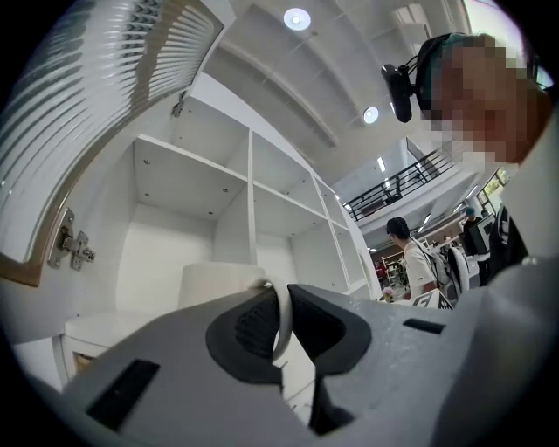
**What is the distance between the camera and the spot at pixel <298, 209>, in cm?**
45.4

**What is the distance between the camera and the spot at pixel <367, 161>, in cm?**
407.9

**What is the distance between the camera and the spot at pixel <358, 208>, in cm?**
394.6

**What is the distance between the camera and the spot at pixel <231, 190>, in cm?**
32.9

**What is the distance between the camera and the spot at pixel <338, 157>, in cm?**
411.7

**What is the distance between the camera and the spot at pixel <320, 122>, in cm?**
335.8

